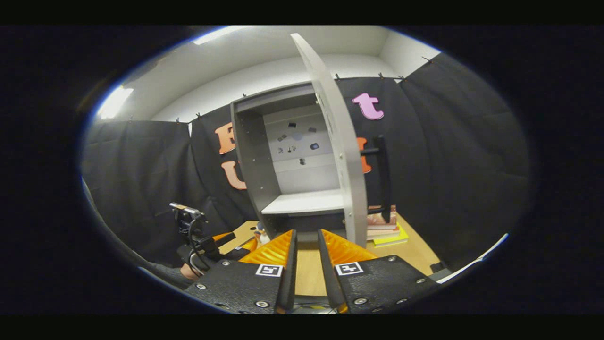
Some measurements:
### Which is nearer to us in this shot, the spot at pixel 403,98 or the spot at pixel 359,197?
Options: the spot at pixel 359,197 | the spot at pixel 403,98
the spot at pixel 359,197

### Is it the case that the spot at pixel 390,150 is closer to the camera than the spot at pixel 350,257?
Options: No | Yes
No

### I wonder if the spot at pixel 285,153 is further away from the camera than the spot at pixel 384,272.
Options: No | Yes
Yes

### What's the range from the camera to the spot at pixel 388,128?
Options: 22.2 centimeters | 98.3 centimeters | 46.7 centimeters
98.3 centimeters

